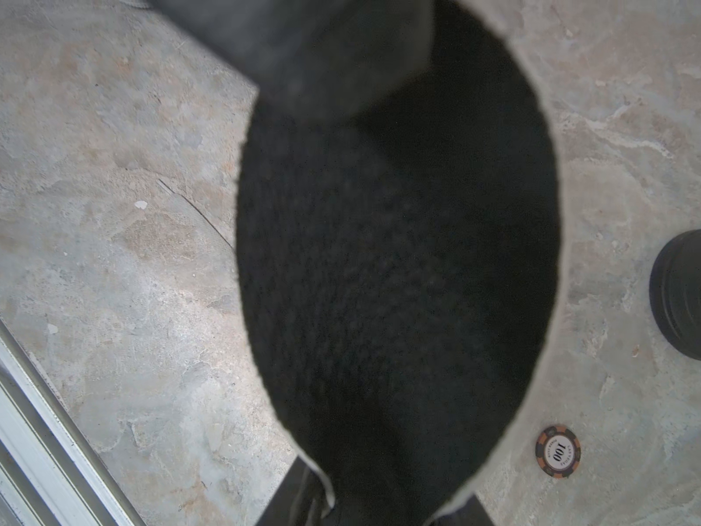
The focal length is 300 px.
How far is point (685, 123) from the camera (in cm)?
29.7
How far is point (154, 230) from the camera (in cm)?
24.2
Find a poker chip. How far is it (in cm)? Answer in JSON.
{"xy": [559, 446], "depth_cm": 25.8}
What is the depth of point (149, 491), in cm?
22.6
